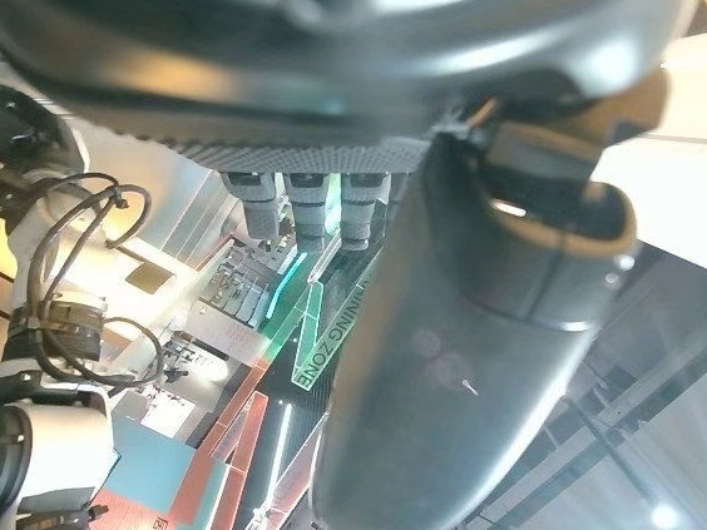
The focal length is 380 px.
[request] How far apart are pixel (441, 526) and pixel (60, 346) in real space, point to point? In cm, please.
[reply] Approx. 37.8 centimeters
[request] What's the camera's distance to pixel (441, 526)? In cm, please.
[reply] Approx. 7.2 centimeters
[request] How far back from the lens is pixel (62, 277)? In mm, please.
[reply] Approx. 346 millimeters
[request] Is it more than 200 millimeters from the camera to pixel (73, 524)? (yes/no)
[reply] Yes
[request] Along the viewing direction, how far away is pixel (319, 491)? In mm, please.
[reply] Approx. 79 millimeters
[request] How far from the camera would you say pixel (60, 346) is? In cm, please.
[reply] Approx. 33.3 centimeters
